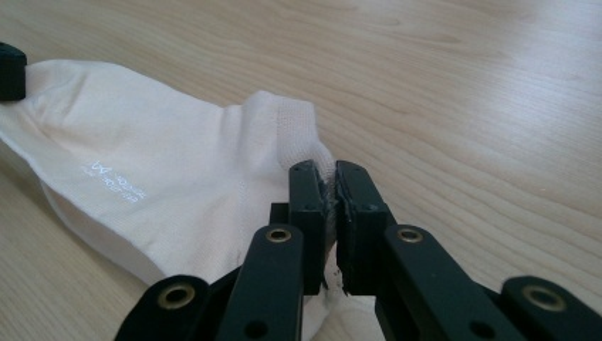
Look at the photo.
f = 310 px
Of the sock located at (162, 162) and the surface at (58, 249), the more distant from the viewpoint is the surface at (58, 249).
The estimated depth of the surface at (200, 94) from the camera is 22.4 cm.
